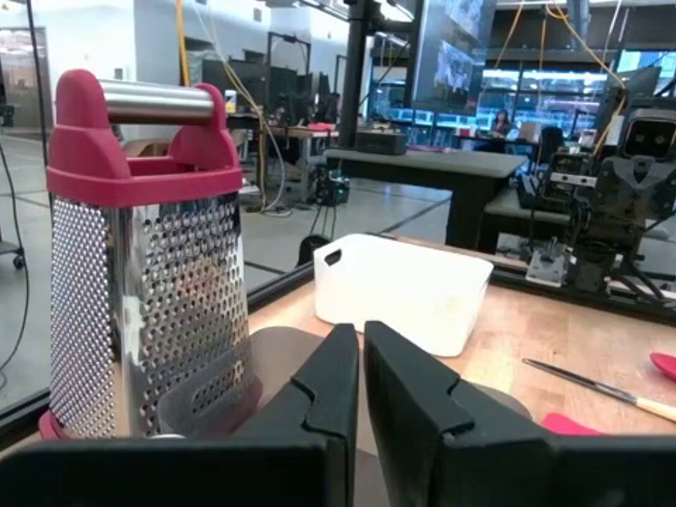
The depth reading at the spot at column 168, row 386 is 28 cm.
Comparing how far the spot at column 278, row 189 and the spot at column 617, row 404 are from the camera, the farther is the spot at column 278, row 189.
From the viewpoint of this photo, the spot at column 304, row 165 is 503 cm away.
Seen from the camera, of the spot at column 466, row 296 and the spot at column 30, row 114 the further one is the spot at column 30, row 114.
